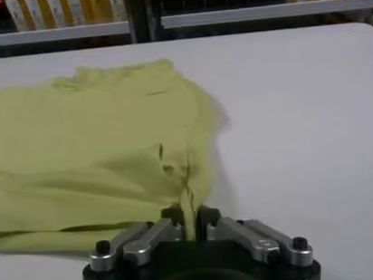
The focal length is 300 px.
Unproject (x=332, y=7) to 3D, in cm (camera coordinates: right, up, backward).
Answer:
(47.6, 43.0, -98.9)

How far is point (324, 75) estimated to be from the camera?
41.8cm

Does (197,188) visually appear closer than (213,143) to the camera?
Yes

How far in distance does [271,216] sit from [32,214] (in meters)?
0.195

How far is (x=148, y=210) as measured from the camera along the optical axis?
0.255 meters

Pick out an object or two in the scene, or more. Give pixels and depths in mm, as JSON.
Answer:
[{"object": "shirt", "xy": [46, 160], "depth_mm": 312}]

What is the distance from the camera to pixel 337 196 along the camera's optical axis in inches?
9.60

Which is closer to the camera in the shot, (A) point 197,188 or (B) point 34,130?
(A) point 197,188

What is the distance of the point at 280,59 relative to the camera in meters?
0.476

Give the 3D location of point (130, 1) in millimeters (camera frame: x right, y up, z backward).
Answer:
(-170, 421, -924)

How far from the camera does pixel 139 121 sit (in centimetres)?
35.5

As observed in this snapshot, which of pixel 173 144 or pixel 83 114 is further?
pixel 83 114

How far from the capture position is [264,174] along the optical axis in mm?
273

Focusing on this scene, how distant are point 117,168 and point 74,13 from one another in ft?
3.162

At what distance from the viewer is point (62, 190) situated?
0.264 m

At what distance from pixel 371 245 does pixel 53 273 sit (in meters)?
0.225

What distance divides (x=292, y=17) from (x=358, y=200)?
110.1 cm

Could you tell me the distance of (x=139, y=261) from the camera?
151 mm
